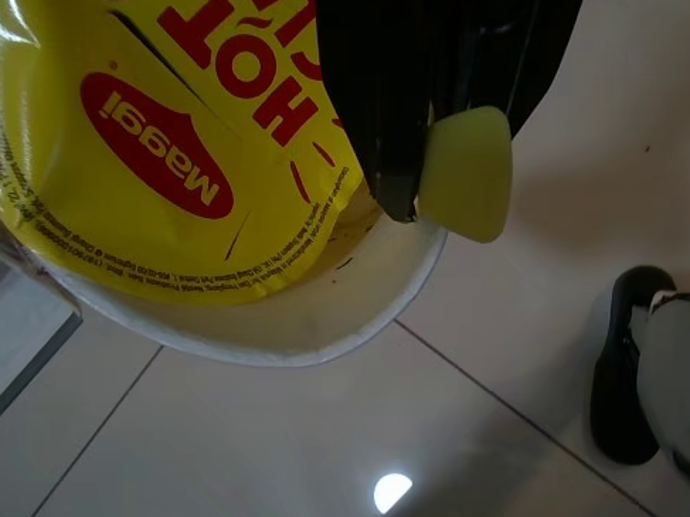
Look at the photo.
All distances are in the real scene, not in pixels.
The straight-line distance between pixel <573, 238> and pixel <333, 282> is 0.506 m.
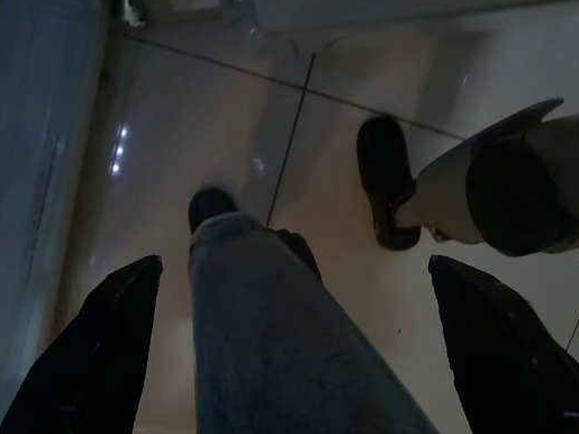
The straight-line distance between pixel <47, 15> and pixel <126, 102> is 0.196 m.
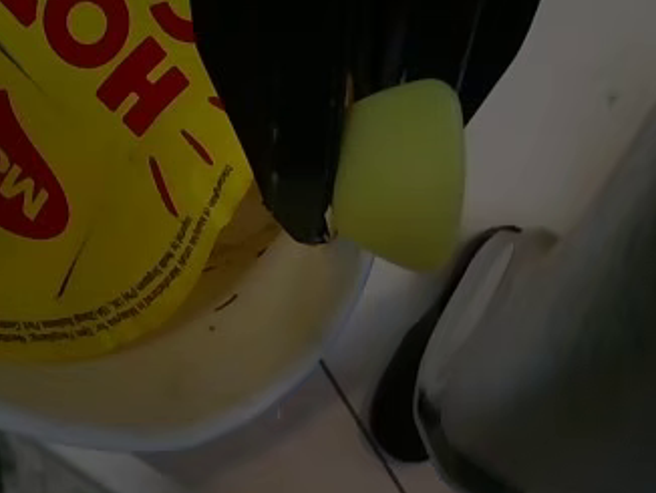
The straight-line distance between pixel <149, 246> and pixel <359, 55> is 0.058 m.
